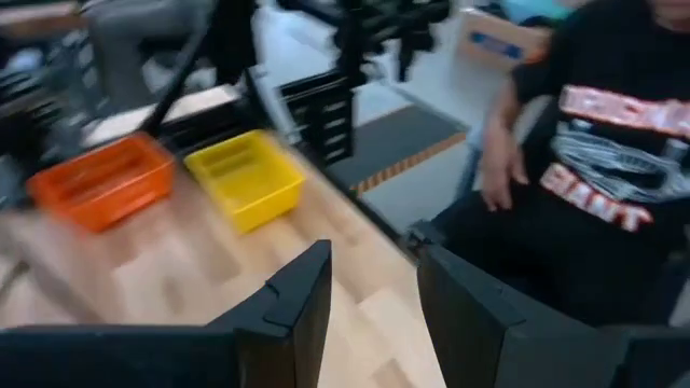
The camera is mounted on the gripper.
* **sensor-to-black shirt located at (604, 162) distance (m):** 0.660
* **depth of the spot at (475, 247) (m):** 0.872
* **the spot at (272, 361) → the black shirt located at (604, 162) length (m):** 0.798
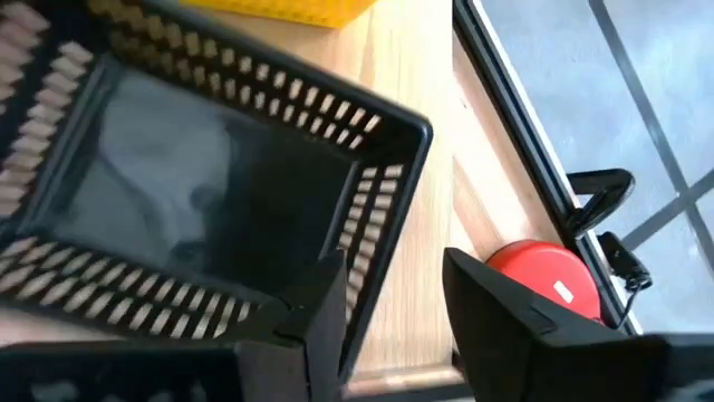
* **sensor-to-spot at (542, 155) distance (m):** 0.378
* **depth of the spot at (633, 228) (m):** 1.480
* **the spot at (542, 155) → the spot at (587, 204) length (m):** 0.073
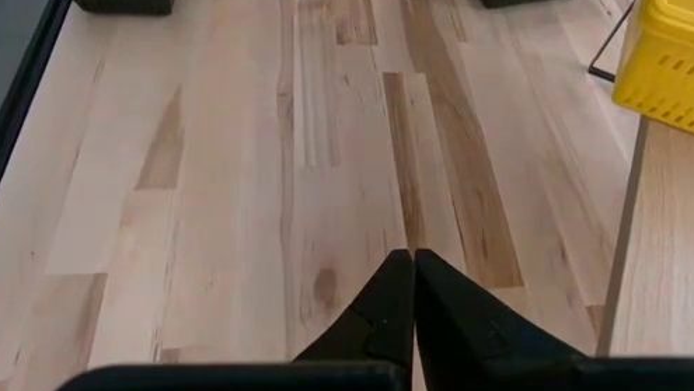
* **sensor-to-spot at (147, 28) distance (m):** 0.481
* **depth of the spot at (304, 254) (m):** 0.355
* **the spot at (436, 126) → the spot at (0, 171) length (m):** 0.371
